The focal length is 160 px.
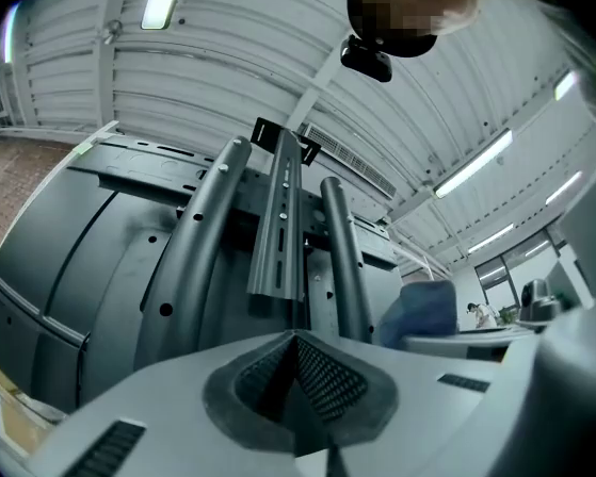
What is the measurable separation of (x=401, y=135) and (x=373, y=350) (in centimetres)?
207.7

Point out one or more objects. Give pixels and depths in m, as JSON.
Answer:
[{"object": "posts", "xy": [285, 224], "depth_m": 0.262}]

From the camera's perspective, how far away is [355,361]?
0.059 m

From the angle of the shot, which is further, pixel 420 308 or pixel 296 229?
pixel 296 229

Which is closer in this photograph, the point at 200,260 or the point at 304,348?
the point at 304,348

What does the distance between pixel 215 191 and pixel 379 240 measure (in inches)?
15.24

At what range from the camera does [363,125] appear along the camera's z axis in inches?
54.47

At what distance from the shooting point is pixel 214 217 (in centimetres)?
15.8

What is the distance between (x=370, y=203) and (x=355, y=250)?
5.855ft

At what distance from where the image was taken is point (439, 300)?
0.336 ft

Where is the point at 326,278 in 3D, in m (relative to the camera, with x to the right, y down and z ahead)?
(0.058, 0.080, 0.313)

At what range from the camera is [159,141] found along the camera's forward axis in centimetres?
137.5

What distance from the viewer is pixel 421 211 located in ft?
7.372

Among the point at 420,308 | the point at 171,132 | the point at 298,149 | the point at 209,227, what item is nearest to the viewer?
the point at 420,308

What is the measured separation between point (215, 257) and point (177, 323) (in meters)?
0.074

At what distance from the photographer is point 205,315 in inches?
6.84

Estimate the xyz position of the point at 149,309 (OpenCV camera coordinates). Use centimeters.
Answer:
(-10.8, 5.0, 8.5)

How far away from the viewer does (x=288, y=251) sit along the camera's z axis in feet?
0.762
